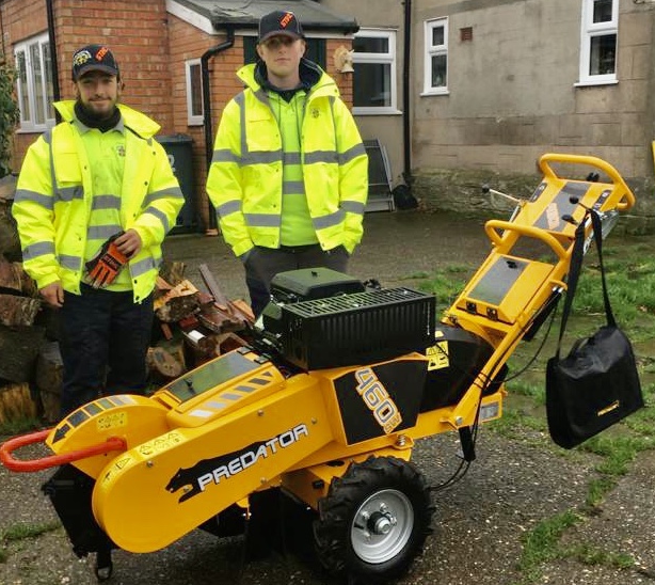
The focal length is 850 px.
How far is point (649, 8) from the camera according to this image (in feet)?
33.7

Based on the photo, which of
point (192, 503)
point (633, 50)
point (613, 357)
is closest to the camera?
point (192, 503)

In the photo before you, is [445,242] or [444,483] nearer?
[444,483]

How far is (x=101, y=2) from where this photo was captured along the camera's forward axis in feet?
37.8

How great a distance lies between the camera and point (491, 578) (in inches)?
132

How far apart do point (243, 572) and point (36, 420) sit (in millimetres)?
2237

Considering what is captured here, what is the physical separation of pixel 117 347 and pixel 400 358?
5.11 ft

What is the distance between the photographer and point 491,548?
3.57 m

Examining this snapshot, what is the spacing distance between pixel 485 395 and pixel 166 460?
1.59 metres

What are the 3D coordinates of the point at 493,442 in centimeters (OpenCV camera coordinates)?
(91, 82, 472)

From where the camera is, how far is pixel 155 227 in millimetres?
4003

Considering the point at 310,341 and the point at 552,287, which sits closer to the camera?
the point at 310,341

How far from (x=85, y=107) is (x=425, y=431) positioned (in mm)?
2100

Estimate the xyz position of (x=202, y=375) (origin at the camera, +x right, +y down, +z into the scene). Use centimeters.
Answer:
(-48, 32, 328)

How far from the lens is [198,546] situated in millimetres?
3611

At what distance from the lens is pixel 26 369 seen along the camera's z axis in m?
5.05

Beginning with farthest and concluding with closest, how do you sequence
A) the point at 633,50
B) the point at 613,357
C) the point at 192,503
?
1. the point at 633,50
2. the point at 613,357
3. the point at 192,503

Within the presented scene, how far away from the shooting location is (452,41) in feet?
43.7

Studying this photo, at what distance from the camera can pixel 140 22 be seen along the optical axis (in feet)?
39.2

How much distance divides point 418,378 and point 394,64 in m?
11.7

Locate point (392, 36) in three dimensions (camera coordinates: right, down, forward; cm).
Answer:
(107, -424, 1417)

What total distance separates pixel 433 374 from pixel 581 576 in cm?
97
